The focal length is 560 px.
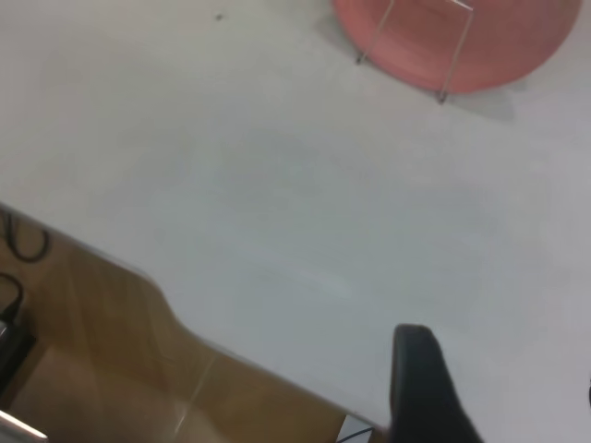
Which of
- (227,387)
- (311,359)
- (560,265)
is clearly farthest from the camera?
(227,387)

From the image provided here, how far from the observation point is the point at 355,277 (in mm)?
440

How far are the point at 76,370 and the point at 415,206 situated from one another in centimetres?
107.3

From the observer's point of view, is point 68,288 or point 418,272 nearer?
point 418,272

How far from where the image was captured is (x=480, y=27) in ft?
1.636

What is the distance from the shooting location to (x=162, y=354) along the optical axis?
132.4 cm

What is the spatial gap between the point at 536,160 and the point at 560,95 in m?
0.080

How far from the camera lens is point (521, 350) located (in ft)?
1.418

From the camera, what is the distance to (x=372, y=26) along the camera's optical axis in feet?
1.709

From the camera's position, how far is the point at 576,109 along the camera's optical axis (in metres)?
0.527

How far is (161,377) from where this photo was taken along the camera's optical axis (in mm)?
1304

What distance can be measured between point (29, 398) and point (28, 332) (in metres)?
0.145

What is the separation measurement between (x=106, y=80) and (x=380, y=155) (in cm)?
24.3

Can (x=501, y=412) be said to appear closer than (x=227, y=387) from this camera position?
Yes

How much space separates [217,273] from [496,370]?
222mm

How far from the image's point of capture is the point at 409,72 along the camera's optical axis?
51.9 centimetres

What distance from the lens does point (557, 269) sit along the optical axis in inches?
18.18

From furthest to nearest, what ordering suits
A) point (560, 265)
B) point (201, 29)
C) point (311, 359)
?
point (201, 29), point (560, 265), point (311, 359)

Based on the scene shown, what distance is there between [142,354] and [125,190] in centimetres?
95.8

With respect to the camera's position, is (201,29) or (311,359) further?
(201,29)

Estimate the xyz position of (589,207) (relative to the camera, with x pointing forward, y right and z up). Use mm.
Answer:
(488, 257, 16)

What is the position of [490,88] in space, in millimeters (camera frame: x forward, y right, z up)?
(501, 177, 123)

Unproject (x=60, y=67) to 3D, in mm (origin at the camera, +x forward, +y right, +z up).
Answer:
(484, -196, 136)
